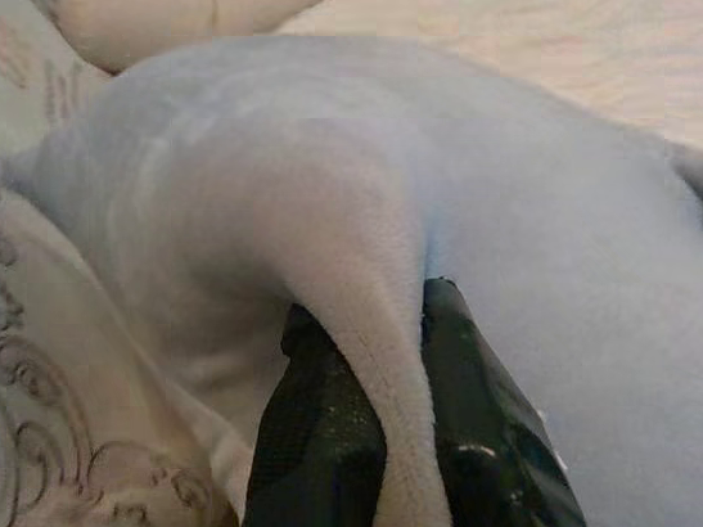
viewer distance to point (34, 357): 219 mm
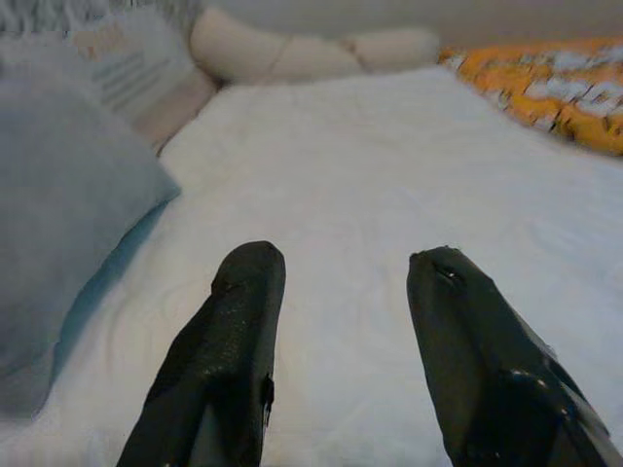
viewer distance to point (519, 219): 478 mm
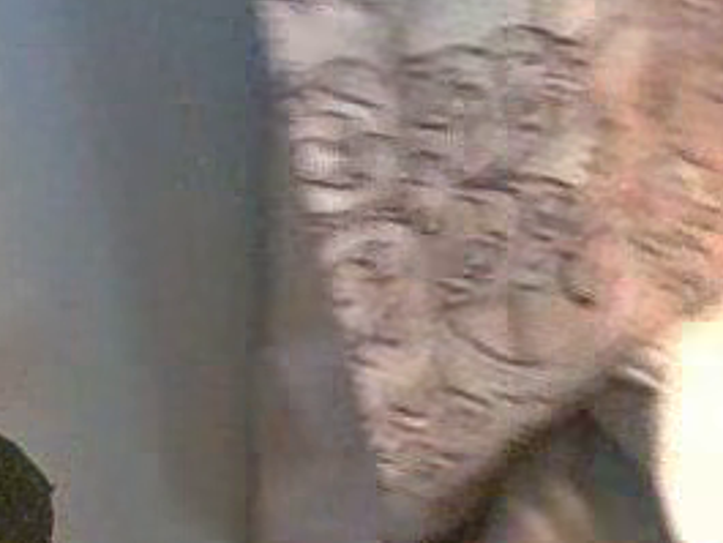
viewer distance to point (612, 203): 300 mm
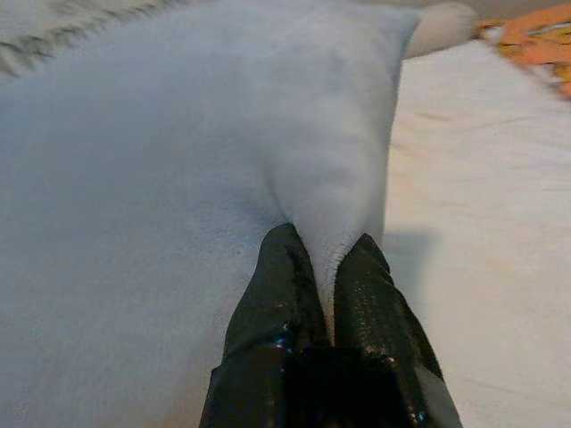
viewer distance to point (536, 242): 359 mm
